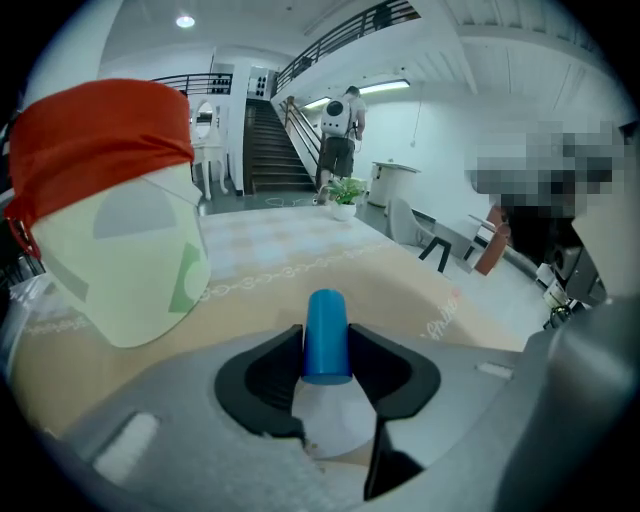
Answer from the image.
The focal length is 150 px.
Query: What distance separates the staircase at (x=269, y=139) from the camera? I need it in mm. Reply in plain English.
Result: Looking through the camera, the staircase at (x=269, y=139) is about 2985mm away.
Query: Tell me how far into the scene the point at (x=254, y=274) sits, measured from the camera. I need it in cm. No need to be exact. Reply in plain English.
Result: The point at (x=254, y=274) is at a depth of 18cm.
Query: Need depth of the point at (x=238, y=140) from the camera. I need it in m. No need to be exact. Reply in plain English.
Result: Measured from the camera, the point at (x=238, y=140) is 1.71m away.
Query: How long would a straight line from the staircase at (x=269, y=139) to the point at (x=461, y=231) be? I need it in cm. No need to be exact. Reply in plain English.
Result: Between the staircase at (x=269, y=139) and the point at (x=461, y=231), the distance is 439cm.
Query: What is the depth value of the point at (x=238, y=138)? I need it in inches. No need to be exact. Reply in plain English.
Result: The camera sees the point at (x=238, y=138) at a depth of 67in.
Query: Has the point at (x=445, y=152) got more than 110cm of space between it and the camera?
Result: Yes.
